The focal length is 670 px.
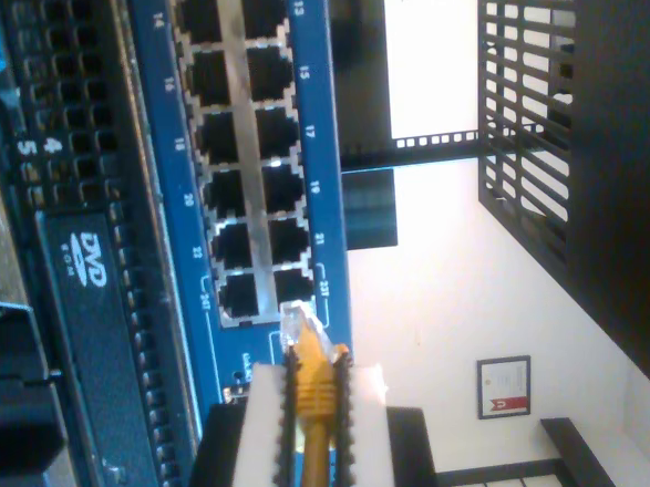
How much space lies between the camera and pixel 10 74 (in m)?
0.143

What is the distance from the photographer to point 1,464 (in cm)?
17.4

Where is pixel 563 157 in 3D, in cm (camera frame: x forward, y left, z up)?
(41.6, -14.6, 5.3)

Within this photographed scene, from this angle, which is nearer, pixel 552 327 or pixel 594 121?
pixel 594 121

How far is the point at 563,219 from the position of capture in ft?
1.410

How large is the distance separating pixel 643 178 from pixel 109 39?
26.9 cm

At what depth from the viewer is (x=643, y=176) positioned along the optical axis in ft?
1.064

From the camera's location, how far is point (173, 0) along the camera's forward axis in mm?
151

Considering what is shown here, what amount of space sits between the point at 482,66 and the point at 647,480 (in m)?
3.185

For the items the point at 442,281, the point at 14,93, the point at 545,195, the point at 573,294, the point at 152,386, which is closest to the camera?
the point at 14,93

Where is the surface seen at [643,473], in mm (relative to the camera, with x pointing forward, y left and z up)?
(3215, -1501, -1082)

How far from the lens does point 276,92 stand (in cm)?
16.0

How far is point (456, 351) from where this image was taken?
11.836 feet

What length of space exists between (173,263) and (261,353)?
1.38 inches

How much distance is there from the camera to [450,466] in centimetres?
389.9

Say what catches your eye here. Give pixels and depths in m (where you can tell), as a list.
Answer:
- cable [312,395]
- small framed certificate [504,386]: 3.836 m
- port [291,287]: 0.179 m

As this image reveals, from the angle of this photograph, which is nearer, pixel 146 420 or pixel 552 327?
pixel 146 420

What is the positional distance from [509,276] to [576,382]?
976mm
